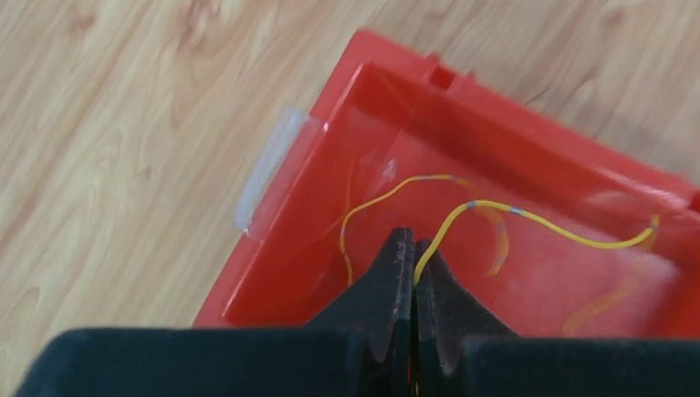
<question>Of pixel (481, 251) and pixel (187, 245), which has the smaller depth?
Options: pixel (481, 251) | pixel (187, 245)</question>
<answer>pixel (481, 251)</answer>
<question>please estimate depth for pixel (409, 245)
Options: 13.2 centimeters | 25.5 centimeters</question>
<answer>13.2 centimeters</answer>
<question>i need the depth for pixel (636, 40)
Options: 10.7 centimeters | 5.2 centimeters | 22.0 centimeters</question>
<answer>22.0 centimeters</answer>
